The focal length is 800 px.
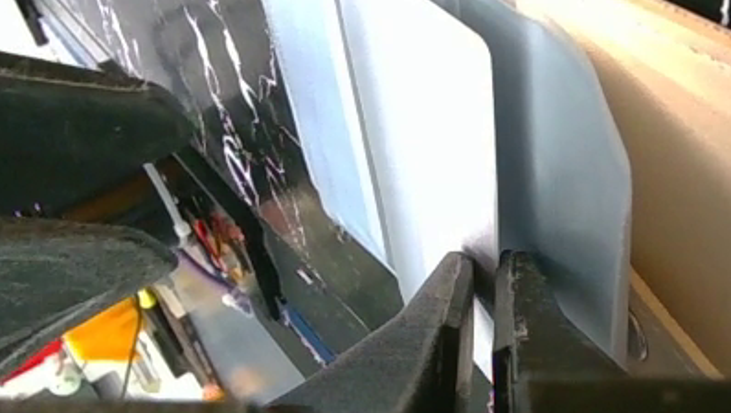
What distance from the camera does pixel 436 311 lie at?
0.111 m

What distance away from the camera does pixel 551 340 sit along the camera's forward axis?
0.095m

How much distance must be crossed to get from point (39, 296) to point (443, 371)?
0.286 feet

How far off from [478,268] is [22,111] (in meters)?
0.094

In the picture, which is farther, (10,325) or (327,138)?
(327,138)

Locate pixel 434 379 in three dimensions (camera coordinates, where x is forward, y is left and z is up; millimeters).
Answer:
(92, -8, -20)

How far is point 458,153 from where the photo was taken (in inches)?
5.45

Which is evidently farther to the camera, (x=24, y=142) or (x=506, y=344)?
(x=24, y=142)

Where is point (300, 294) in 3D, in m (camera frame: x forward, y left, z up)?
(0.364, 0.027, -0.038)

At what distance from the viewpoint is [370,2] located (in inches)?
5.70

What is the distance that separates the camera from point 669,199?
0.344 feet

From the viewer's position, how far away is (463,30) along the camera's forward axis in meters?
0.120

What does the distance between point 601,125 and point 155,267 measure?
87mm

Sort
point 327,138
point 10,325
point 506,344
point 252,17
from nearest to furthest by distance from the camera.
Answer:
point 506,344 → point 10,325 → point 327,138 → point 252,17

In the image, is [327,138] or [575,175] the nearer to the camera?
[575,175]

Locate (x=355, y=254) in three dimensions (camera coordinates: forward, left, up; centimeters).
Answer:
(26.2, 0.2, -1.5)

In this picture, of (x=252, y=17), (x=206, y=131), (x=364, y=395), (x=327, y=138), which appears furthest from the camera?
(x=206, y=131)

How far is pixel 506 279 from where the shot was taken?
0.129 meters

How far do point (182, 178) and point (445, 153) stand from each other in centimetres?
30.4

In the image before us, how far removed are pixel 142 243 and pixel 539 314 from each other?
7.7 cm

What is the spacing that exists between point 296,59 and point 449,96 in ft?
0.235

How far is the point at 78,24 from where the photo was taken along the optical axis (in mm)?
524

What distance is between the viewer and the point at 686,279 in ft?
0.361
